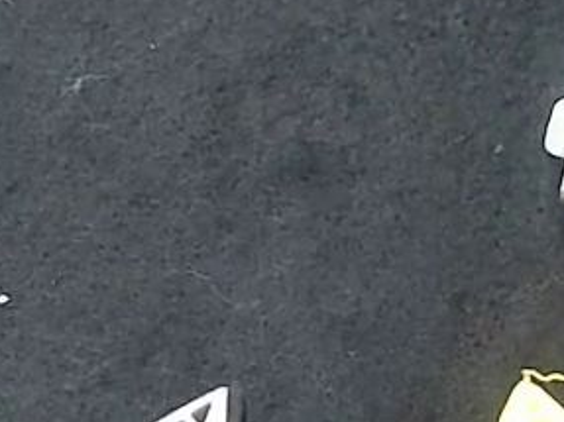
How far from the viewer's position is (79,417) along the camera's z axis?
0.540 feet

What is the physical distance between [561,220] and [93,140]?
96 mm

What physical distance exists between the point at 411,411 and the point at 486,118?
6.2cm

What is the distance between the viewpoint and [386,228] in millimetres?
174

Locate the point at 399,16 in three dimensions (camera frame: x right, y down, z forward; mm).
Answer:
(25, -41, 194)

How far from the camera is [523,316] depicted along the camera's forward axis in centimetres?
16.4

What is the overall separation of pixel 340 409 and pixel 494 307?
34 millimetres

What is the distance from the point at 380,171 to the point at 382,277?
2.3 centimetres

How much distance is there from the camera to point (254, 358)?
16.6 cm

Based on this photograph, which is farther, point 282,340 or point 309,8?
point 309,8

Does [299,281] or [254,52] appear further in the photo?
[254,52]

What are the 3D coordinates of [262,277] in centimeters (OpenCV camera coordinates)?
(-0.4, 1.3, 17.3)

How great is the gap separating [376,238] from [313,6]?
0.056m

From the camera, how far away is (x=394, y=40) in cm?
19.2

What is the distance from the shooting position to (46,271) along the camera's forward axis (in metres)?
0.178

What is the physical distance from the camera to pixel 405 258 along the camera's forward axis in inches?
6.73

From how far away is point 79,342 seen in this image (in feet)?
0.561

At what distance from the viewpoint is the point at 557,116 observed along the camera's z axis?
0.568 feet

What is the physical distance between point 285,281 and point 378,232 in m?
0.020

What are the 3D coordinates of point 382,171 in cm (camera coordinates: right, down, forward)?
(2.0, -0.8, 17.9)

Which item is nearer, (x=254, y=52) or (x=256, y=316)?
(x=256, y=316)
